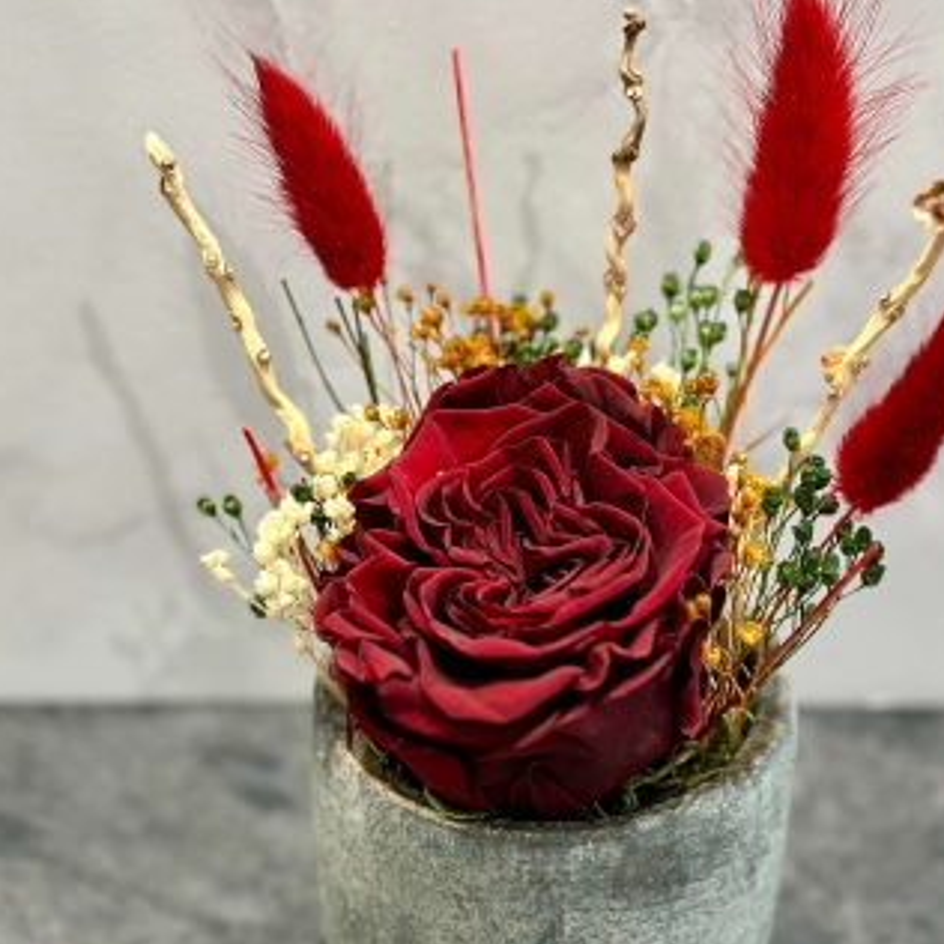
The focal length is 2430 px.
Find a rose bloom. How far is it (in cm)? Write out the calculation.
Location: (530, 590)
Opposite edges: (470, 805), (590, 368)
Size in the image = √((590 - 470)² + (805 - 368)²) = 453 px
Physical size ≈ 7.6 cm
Depth = focal length × physical size / size in the image = 2430 × 7.6 / 453 = 40.8 cm
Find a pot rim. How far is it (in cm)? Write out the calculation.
Location: (566, 828)
Opposite edges: (368, 787), (769, 757)
Size in the image = √((769 - 368)² + (787 - 757)²) = 402 px
Physical size ≈ 7.4 cm
Depth = focal length × physical size / size in the image = 2430 × 7.4 / 402 = 44.7 cm
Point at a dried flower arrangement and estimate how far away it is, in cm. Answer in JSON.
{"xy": [595, 452], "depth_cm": 41.5}
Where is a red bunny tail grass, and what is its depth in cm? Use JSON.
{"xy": [814, 88], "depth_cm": 41.7}
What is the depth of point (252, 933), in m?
0.524
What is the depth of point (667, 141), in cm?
50.7
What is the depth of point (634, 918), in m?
0.432
